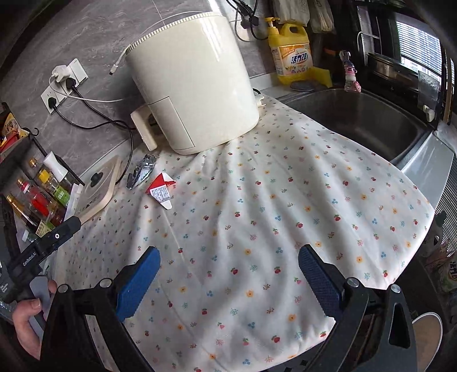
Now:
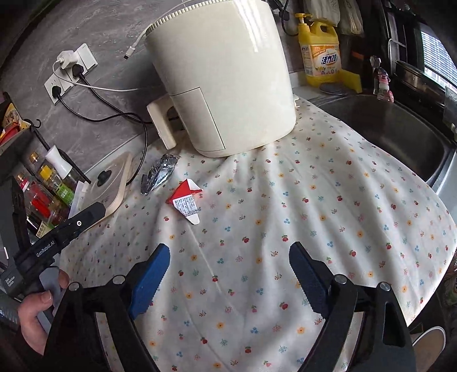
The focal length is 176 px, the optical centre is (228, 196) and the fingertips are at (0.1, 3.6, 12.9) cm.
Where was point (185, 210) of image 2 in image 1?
[159, 197]
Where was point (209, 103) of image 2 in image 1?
[178, 109]
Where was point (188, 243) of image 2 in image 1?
[161, 224]
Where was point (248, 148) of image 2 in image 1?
[214, 144]
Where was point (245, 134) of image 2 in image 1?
[210, 133]
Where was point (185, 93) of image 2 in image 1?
[158, 102]
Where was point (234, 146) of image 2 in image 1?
[202, 144]
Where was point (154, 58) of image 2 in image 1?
[133, 74]
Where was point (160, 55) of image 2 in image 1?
[138, 71]
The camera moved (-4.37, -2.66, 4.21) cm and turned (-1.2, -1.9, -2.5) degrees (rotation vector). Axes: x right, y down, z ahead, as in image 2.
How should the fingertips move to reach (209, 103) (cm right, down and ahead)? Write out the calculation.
Same point in image 1: (178, 109)
Lens distortion: too large to triangulate
Depth ≈ 21.8 cm
Right of the camera ≈ -2.7 cm
Down from the camera ≈ -12.8 cm
Offset = (right, down, depth) − fingertips = (-2.7, -12.8, 21.8) − (0.1, 3.6, 12.9) = (-2.8, -16.4, 8.9) cm
Between the fingers? no
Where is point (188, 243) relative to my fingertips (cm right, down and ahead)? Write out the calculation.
Same point in image 1: (161, 224)
Lens distortion: small
With the camera's turn undone = (161, 224) rotated by (1.2, 1.9, 2.5) degrees = (167, 217)
Parallax in y = 217 − 243 = -26 px
Pixels from centre = 217 − 196 = 21 px
Depth = (focal length × move down − pixels from centre × move ahead) / parallax = (176 × (-2.66) − 21 × 4.21) / (-26) = (-468.16 − 88.41) / (-26) = -556.57 / (-26) = 21.4 cm
Right of the camera ≈ -5.1 cm
Down from the camera ≈ 6.0 cm
Offset = (right, down, depth) − fingertips = (-5.1, 6.0, 21.4) − (0.1, 3.6, 12.9) = (-5.2, 2.4, 8.5) cm
Between the fingers? no
